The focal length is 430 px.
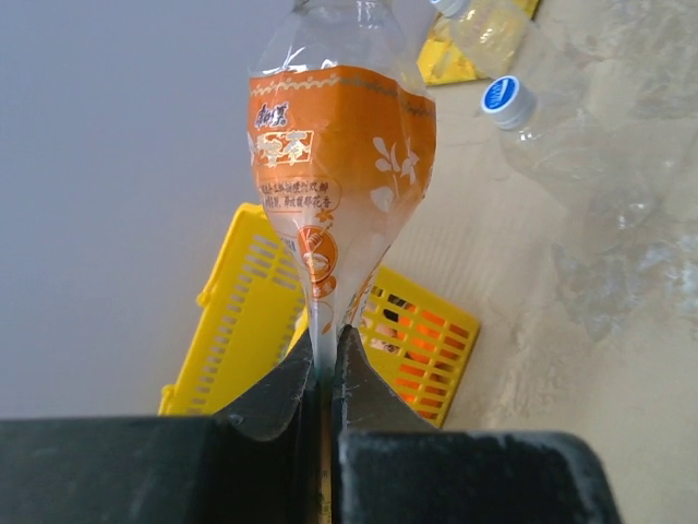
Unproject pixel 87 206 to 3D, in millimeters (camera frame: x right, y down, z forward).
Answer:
(-352, -77, 552)

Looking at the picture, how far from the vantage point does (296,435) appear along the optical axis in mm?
62

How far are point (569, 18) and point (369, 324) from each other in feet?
1.57

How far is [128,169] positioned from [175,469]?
0.63m

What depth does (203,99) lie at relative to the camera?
61.1 centimetres

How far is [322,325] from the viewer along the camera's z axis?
0.328ft

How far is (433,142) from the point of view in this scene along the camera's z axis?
115 millimetres

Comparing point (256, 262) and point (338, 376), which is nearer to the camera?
point (338, 376)

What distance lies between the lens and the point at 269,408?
7.9cm

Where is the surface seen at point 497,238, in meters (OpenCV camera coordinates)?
(0.175, -0.033, 0.525)

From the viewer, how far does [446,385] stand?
48.2cm

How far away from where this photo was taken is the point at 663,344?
13.74 inches

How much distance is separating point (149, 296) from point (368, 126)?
23.51 inches

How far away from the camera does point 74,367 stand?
56.6cm

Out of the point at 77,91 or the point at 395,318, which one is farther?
the point at 77,91

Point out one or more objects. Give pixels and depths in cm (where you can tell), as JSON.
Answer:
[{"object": "blue cap", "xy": [506, 100], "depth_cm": 29.1}, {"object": "clear bottle", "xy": [578, 163]}, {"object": "orange bottle", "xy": [338, 163], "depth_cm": 8.9}]

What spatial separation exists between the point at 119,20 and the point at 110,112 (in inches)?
4.67
